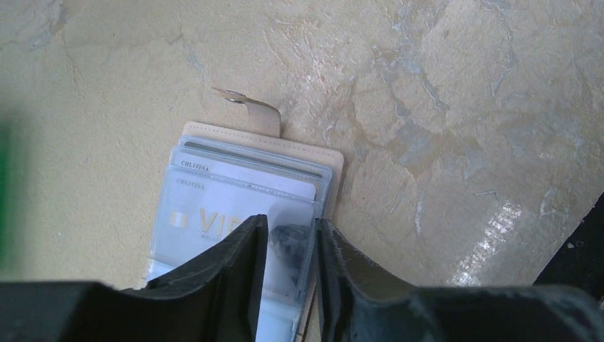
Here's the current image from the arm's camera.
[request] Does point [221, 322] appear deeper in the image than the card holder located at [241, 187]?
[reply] No
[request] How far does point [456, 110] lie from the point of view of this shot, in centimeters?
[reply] Approximately 16.6 cm
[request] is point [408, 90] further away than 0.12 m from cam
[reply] Yes
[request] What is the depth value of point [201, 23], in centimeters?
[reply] Approximately 20.5 cm
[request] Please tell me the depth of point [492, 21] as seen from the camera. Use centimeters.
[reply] Approximately 16.8 cm
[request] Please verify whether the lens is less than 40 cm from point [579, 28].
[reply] Yes
